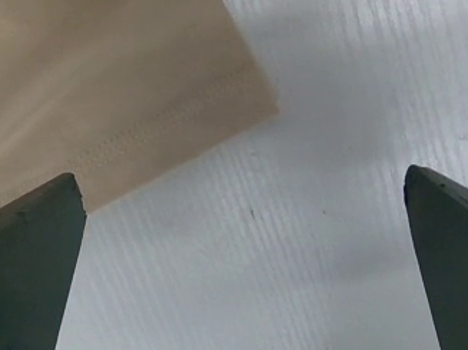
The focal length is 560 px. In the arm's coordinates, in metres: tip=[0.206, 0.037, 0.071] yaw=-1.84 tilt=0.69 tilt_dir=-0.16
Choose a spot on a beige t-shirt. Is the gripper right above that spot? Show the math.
Beige t-shirt: pixel (10, 25)
Going straight down, the gripper lands at: (262, 131)
Error right in the picture ≈ -0.094 m
Error up in the picture ≈ 0.040 m
Picture right, in the arm's axes = (cos(yaw), sin(yaw)) = (cos(-1.84), sin(-1.84)) = (-0.266, -0.964)
Picture up, in the arm's axes = (-sin(yaw), cos(yaw)) = (0.964, -0.266)
Move = error right × picture right + error up × picture up = -0.094 × (-0.266, -0.964) + 0.040 × (0.964, -0.266) = (0.064, 0.080) m
New position = tip + move = (0.206, 0.037) + (0.064, 0.080) = (0.270, 0.117) m
Distance to move = √(0.064² + 0.080²) = 0.102 m
Lined up (within 0.02 m)? 0.102 ≥ 0.02, so no
